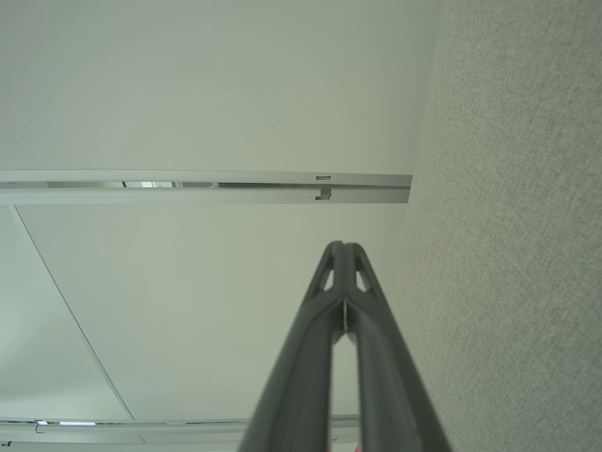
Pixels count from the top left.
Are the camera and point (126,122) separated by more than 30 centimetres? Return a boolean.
True
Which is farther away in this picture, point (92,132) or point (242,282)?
Point (242,282).
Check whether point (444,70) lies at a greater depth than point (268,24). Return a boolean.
False
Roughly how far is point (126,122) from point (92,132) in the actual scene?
7.5 centimetres.
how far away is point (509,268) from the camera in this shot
18.8 centimetres.
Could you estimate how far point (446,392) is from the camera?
27.9 centimetres.
